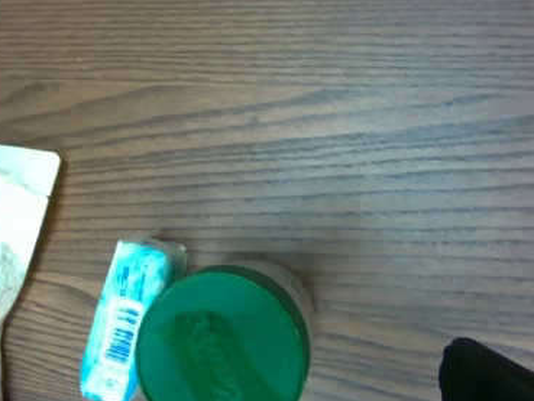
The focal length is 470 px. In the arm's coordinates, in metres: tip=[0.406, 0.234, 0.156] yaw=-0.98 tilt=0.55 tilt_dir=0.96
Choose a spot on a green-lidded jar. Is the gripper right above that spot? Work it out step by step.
Green-lidded jar: at (222, 355)
Spot straight below the gripper: (265, 301)
Gap right in the image ≈ -0.016 m
Gap up in the image ≈ -0.020 m
Image right, in the arm's axes = (cos(yaw), sin(yaw)) = (cos(-0.98), sin(-0.98)) = (0.557, -0.830)
Image up, in the arm's axes = (-sin(yaw), cos(yaw)) = (0.830, 0.557)
Move = gap right * image right + gap up * image up = -0.016 * (0.557, -0.830) + (-0.020) * (0.830, 0.557) = (-0.026, 0.002) m
Goal = tip + move = (0.406, 0.234) + (-0.026, 0.002) = (0.380, 0.236) m
Distance to move = sqrt((-0.026)^2 + 0.002^2) = 0.026 m
Lined up (within 0.02 m)? 0.026 >= 0.02, so no
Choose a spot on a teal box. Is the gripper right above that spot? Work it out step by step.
Teal box: at (126, 320)
Spot straight below the gripper: (265, 301)
Gap right in the image ≈ -0.069 m
Gap up in the image ≈ -0.016 m
Image right, in the arm's axes = (cos(yaw), sin(yaw)) = (cos(-0.98), sin(-0.98)) = (0.557, -0.830)
Image up, in the arm's axes = (-sin(yaw), cos(yaw)) = (0.830, 0.557)
Move = gap right * image right + gap up * image up = -0.069 * (0.557, -0.830) + (-0.016) * (0.830, 0.557) = (-0.052, 0.048) m
Goal = tip + move = (0.406, 0.234) + (-0.052, 0.048) = (0.354, 0.282) m
Distance to move = sqrt((-0.052)^2 + 0.048^2) = 0.071 m
Lined up (within 0.02 m)? 0.071 >= 0.02, so no
